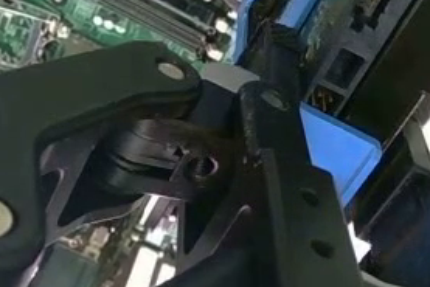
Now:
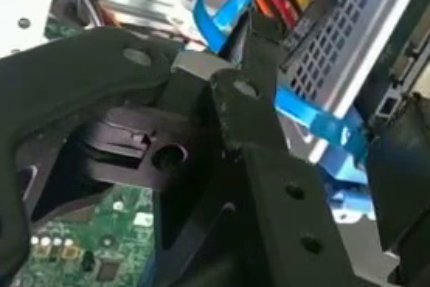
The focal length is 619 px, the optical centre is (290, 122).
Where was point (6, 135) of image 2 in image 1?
on the gripper
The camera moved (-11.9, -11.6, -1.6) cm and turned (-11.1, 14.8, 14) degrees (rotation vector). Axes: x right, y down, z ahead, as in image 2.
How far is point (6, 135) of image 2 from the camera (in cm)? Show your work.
Same point in image 1: it moves with the camera, so can't triangulate
Depth by eye ~ 7.7 cm
